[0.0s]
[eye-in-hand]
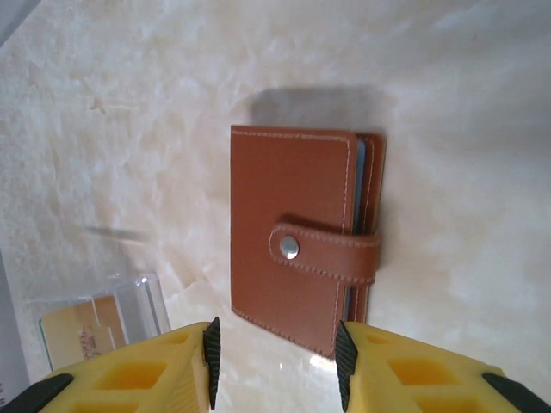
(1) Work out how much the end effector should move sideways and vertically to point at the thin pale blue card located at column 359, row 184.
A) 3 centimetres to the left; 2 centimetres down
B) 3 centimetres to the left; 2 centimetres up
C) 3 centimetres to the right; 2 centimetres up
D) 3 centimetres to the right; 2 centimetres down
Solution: C
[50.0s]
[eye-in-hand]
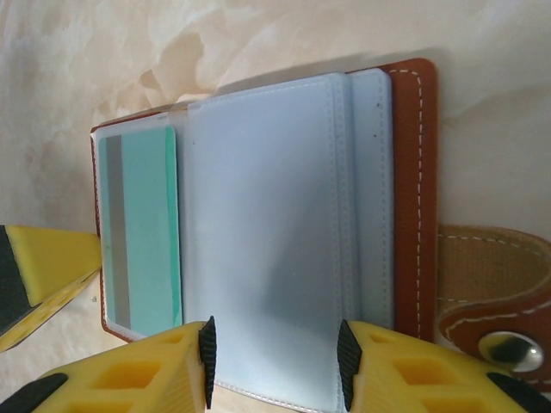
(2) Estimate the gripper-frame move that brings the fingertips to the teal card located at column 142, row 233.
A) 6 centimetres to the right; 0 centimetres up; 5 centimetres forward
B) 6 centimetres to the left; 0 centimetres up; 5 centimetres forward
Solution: B
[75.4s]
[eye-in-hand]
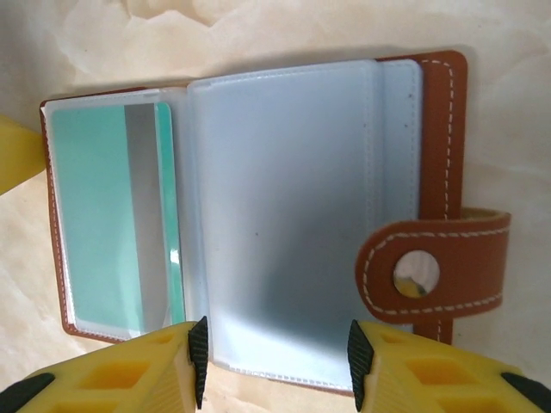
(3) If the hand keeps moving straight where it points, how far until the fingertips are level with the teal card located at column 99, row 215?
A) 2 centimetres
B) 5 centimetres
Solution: B
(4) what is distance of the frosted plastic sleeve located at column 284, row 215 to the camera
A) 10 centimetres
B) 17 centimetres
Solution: A
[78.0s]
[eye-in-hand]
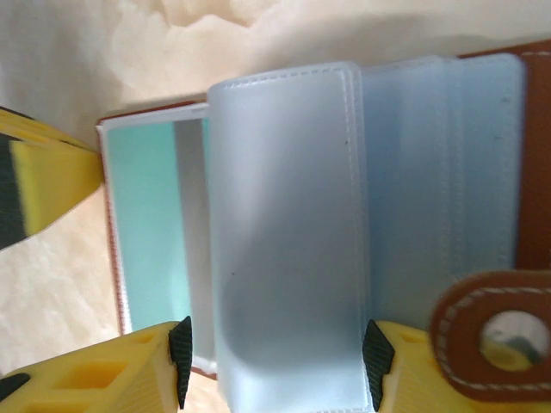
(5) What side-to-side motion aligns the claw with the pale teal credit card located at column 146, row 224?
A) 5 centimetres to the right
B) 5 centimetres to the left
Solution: B
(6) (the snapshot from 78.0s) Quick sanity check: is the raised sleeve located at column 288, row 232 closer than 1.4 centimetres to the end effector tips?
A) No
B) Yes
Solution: A
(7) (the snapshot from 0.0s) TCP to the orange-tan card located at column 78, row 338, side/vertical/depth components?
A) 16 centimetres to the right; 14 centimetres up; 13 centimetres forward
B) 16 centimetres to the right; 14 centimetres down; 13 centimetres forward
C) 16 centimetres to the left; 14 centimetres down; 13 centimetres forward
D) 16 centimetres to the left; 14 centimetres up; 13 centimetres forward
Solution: C
